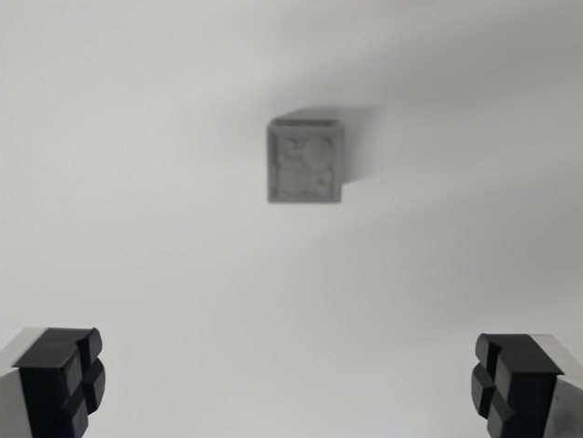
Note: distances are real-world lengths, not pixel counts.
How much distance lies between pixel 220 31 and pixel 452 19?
0.17 m

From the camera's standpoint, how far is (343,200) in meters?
0.39

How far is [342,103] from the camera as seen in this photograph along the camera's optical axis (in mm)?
368

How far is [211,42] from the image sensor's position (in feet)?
1.17

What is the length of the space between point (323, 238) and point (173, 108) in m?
0.16

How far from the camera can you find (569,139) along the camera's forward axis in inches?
14.58

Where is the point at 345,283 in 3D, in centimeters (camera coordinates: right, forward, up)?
(4.8, 41.4, -5.7)

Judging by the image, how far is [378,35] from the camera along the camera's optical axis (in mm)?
352

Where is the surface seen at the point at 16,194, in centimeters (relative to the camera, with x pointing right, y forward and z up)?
(-23.0, 39.8, 2.0)

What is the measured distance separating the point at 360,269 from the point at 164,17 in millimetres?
255

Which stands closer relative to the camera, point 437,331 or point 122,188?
point 122,188

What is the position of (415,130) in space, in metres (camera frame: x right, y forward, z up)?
(0.099, 0.372, 0.070)

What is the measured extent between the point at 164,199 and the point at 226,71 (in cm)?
11.7

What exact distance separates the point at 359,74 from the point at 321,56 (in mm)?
32

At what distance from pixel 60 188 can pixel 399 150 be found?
0.920 ft

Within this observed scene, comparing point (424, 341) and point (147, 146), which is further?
point (424, 341)

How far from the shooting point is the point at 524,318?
16.47 inches

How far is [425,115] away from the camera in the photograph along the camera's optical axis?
368 millimetres

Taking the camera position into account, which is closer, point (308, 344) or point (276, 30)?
point (276, 30)

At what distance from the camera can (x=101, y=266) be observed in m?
0.42

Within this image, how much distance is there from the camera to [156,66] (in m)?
0.36
